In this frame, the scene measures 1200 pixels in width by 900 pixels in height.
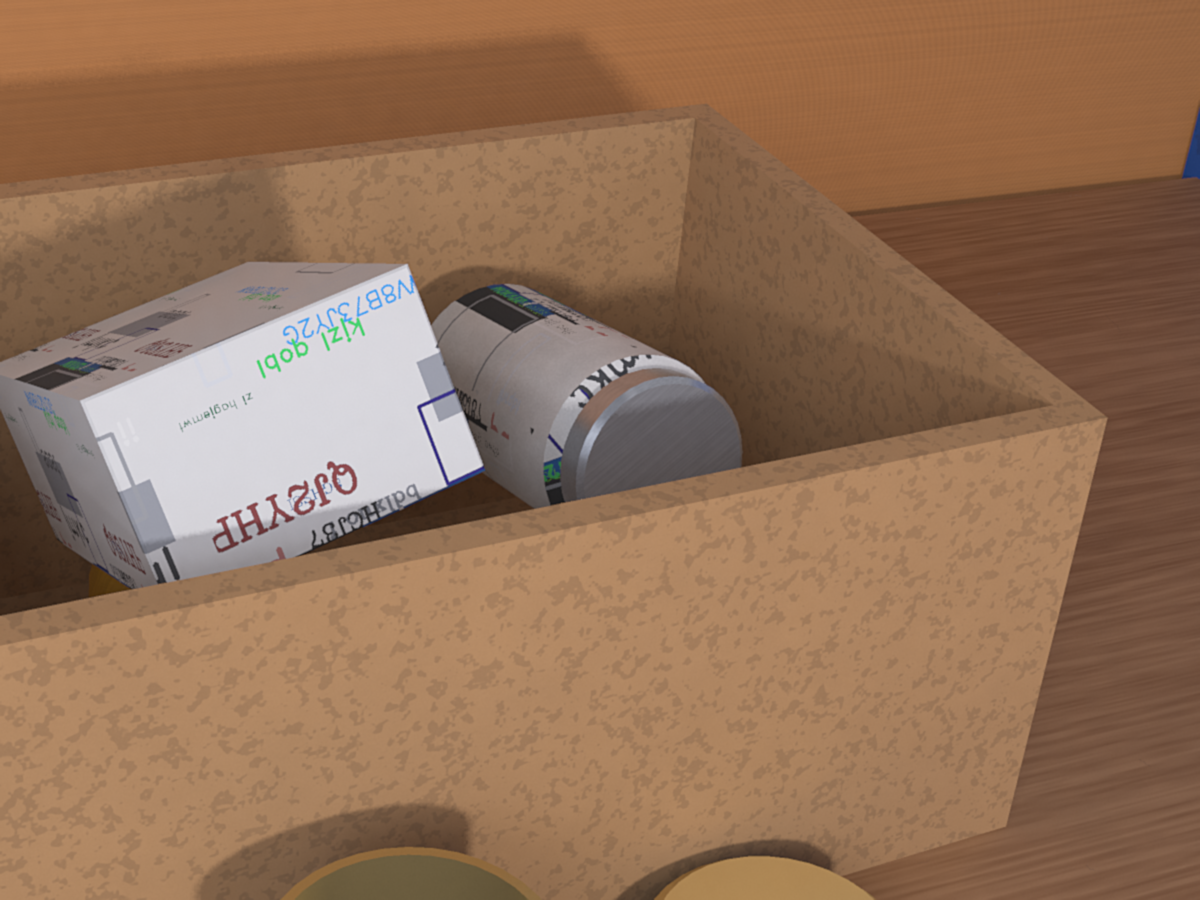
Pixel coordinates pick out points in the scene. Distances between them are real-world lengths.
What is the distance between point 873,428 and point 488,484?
19.5 cm

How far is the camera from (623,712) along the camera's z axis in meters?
0.622

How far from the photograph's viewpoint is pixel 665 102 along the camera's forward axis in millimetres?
1102

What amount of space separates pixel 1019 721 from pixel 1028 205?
555mm

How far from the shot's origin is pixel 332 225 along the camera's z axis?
2.566 feet

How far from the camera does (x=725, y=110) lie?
1.120 metres

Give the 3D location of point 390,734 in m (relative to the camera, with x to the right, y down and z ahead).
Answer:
(-0.059, 0.080, 0.584)

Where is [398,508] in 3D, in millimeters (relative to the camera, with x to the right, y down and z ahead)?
(-58, 17, 599)

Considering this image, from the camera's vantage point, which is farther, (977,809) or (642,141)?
(642,141)

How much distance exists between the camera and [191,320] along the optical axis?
642 mm

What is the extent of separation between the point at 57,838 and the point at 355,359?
153mm

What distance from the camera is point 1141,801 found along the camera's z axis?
760mm

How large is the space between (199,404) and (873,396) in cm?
27.4

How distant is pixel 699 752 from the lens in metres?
0.647

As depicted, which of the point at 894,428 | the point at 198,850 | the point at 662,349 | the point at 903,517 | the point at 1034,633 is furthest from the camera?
the point at 662,349

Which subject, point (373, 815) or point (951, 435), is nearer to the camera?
point (373, 815)

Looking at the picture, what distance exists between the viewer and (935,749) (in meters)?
0.701
